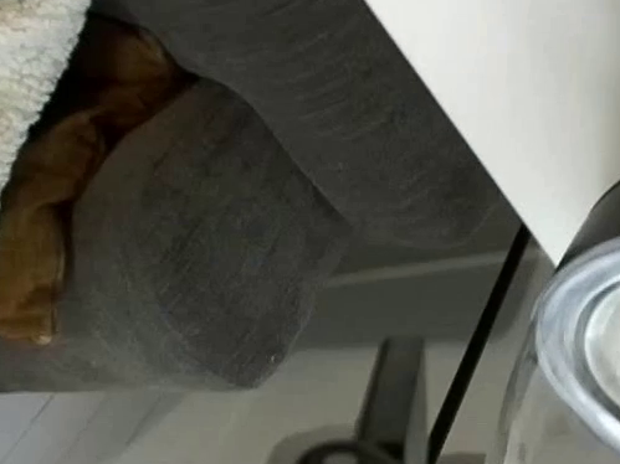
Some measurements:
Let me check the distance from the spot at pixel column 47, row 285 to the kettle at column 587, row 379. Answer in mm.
About 728 mm apart.
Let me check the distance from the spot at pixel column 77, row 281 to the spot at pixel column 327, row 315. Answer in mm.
About 1105 mm apart.
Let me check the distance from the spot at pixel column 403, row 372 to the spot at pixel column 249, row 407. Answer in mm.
About 1832 mm apart.
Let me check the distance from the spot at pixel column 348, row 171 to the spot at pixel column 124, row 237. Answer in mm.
About 218 mm apart.
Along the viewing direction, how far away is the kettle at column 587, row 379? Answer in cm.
Close to 31.4 cm.
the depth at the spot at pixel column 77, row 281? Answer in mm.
I'd say 949 mm.
